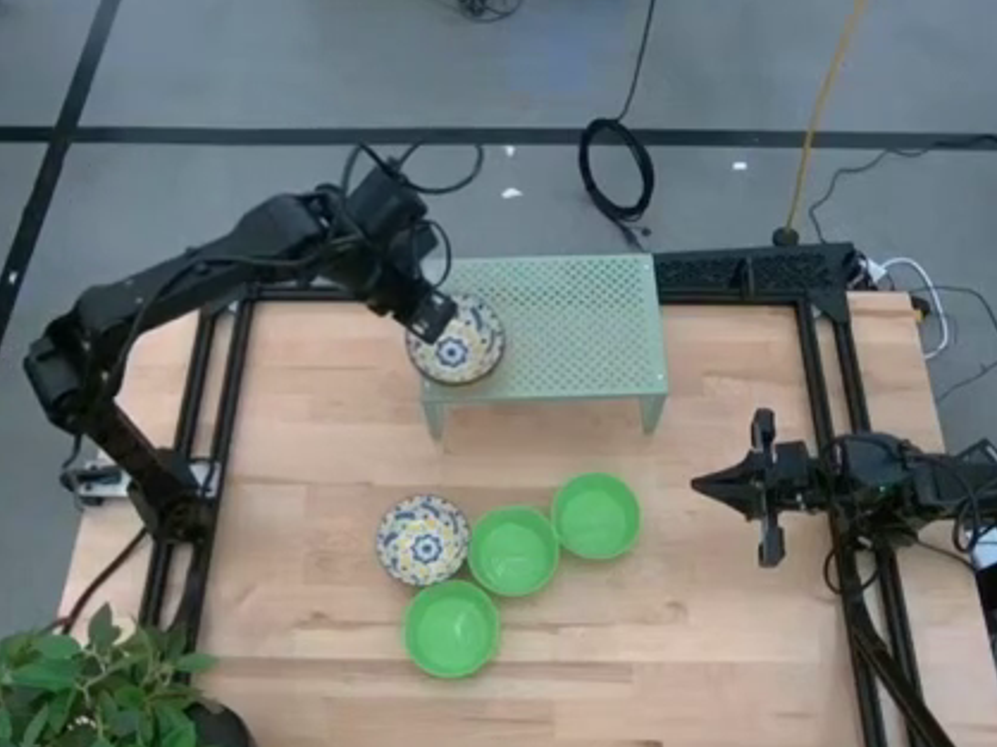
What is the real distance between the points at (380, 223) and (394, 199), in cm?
2.8
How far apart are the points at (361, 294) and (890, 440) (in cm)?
58.2
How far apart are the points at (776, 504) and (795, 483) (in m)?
0.07
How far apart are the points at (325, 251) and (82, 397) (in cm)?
25.3
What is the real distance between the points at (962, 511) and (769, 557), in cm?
26.6
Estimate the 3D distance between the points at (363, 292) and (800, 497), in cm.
51.6
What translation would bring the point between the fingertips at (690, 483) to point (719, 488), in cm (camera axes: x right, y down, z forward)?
2.9, 0.4, -1.7
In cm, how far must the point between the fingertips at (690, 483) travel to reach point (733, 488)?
5.0
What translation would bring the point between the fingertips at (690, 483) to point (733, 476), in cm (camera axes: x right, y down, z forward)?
4.6, -1.0, -1.6
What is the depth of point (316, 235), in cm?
71.4
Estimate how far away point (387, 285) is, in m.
0.84
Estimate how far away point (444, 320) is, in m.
0.84
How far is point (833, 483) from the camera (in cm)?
85.0
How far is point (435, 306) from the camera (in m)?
0.84
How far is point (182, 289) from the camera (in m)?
0.68
